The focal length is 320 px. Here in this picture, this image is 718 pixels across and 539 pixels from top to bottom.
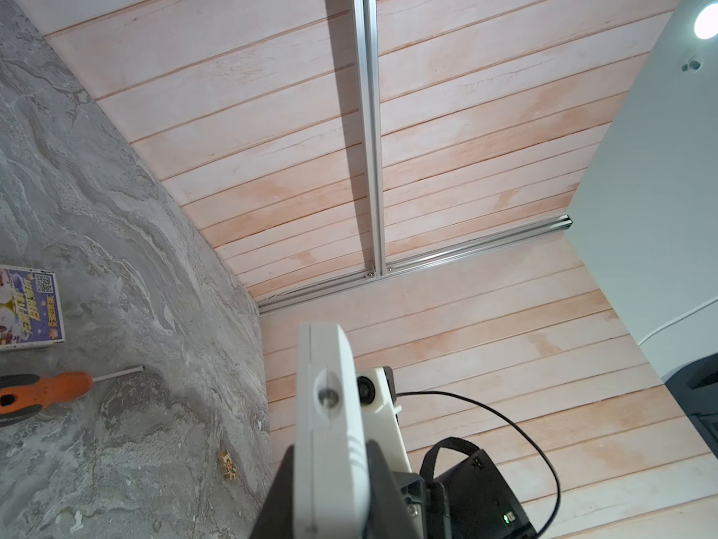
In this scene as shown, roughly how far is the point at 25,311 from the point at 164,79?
359 millimetres

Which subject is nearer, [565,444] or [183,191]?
[183,191]

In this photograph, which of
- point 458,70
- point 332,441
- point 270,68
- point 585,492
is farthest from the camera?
point 585,492

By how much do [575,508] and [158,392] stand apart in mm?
843

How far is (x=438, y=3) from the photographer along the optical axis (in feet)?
1.588

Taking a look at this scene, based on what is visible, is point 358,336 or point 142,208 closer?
point 142,208

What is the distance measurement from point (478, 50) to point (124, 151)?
1.872 ft

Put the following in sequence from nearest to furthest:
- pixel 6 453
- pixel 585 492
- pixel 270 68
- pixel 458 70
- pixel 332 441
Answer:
pixel 332 441, pixel 6 453, pixel 270 68, pixel 458 70, pixel 585 492

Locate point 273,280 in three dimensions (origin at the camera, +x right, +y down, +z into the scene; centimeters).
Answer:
(-24.7, 3.0, 89.5)

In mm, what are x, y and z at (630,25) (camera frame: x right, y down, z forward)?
(461, -390, 609)

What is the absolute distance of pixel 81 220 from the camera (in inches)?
12.68

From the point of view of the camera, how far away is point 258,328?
84.9 cm

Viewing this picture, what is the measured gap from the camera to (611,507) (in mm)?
708

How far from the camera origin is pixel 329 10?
45.2cm

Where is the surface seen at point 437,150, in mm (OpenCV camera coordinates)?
(159, -231, 696)

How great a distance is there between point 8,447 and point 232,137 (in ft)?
1.548

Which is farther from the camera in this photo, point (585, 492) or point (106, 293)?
point (585, 492)

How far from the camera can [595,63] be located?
2.125 feet

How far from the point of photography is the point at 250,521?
0.536 metres

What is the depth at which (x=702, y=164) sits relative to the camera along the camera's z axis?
4.398ft

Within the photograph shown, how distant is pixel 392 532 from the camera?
0.206ft

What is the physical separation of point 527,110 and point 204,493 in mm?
844

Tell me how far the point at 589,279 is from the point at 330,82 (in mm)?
847
